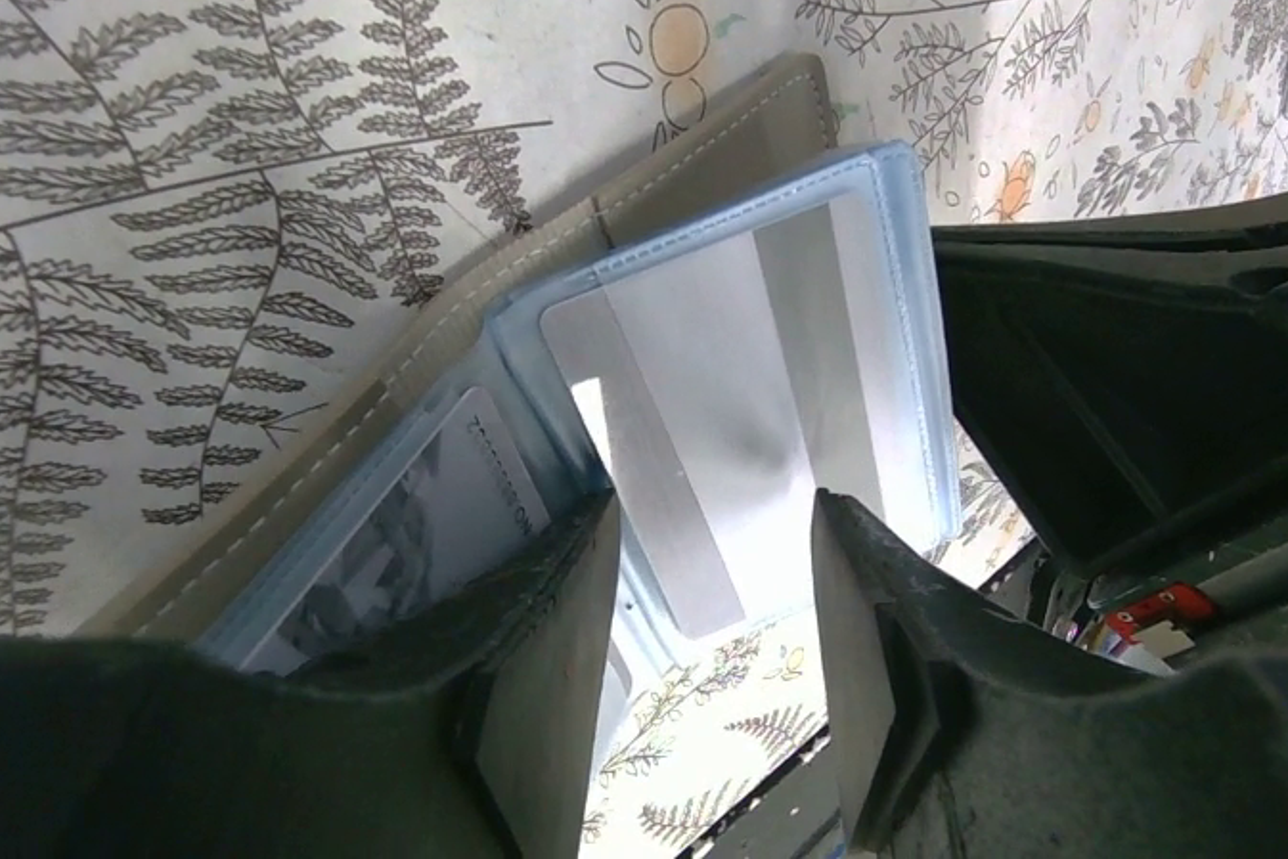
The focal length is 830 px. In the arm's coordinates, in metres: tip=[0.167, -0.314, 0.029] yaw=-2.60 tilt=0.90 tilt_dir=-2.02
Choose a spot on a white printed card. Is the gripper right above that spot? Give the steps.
White printed card: at (435, 494)
Where the gripper would land: (711, 508)
Error right in the image ≈ -0.049 m
Error up in the image ≈ 0.023 m
Image right, in the arm's axes = (cos(yaw), sin(yaw)) = (cos(-2.60), sin(-2.60)) = (-0.857, -0.516)
Image up, in the arm's axes = (-sin(yaw), cos(yaw)) = (0.516, -0.857)
Move = error right * image right + error up * image up = -0.049 * (-0.857, -0.516) + 0.023 * (0.516, -0.857) = (0.054, 0.006) m
Target = tip + move = (0.167, -0.314) + (0.054, 0.006) = (0.221, -0.308) m
Length of the move = sqrt(0.054^2 + 0.006^2) = 0.054 m
Lined up (within 0.02 m)? 0.054 >= 0.02, so no
